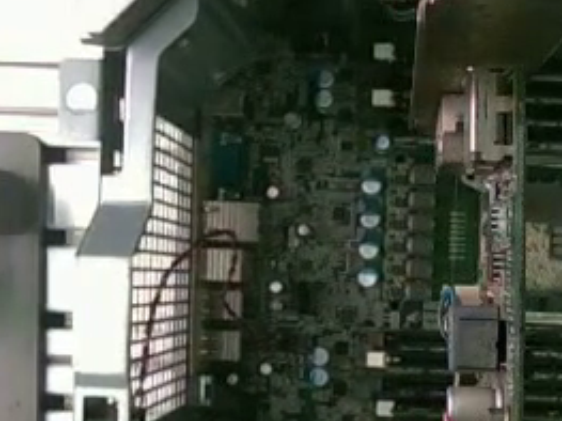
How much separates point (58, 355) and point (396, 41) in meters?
0.221

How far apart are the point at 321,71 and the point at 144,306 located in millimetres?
149

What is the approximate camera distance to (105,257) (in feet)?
0.805

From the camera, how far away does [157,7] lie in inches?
10.40

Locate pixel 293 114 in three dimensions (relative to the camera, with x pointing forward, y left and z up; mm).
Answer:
(392, -7, 43)

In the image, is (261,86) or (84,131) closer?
(84,131)

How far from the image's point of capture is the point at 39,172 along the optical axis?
428 millimetres

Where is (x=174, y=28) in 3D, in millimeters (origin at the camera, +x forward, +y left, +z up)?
(264, 30, 53)

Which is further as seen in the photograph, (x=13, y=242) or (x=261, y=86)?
(x=13, y=242)

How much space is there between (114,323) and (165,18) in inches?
3.60

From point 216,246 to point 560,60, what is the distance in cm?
17.4

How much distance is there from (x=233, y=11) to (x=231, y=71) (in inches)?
1.45

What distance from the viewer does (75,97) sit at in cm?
26.8

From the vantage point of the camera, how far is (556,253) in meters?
0.366

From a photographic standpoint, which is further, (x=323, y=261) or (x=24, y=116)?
(x=24, y=116)

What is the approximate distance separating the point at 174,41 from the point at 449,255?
0.168m

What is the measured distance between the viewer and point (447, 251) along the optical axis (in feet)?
1.234

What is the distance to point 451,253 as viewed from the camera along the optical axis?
375mm

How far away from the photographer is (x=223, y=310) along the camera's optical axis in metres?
0.375

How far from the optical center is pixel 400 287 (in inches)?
14.90

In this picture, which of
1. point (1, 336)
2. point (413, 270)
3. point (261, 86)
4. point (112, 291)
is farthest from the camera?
point (1, 336)

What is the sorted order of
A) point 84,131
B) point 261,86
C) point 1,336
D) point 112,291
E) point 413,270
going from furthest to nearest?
point 1,336 > point 261,86 > point 413,270 > point 84,131 > point 112,291

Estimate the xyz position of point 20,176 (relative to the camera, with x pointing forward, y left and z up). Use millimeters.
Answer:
(428, 121, 15)
